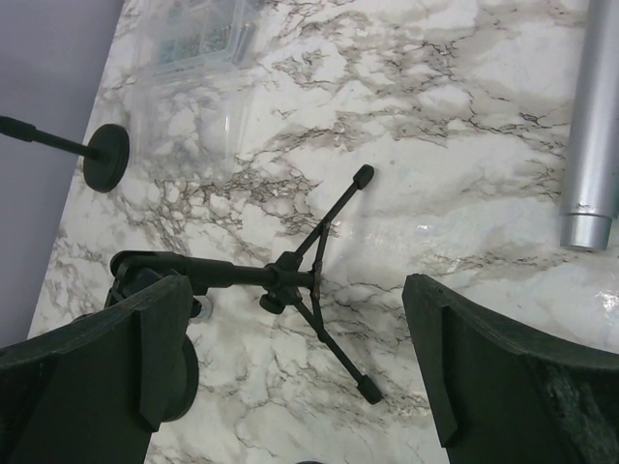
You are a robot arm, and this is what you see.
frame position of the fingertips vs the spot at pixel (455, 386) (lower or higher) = higher
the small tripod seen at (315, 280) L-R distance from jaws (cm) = 1.0 to the right
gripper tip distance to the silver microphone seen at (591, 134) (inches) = 8.4
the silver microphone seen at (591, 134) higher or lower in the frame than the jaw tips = higher
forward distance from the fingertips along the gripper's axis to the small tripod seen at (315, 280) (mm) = 107
